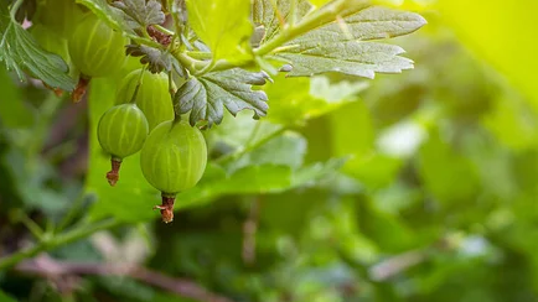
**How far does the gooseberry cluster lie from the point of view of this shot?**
9.2 inches

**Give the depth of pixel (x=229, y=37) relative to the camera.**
8.5 inches

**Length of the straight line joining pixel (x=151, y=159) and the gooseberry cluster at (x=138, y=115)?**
0.4 inches

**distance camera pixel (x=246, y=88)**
8.9 inches

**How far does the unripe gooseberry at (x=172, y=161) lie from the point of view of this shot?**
9.0 inches

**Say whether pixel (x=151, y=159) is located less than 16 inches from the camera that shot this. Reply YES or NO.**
YES

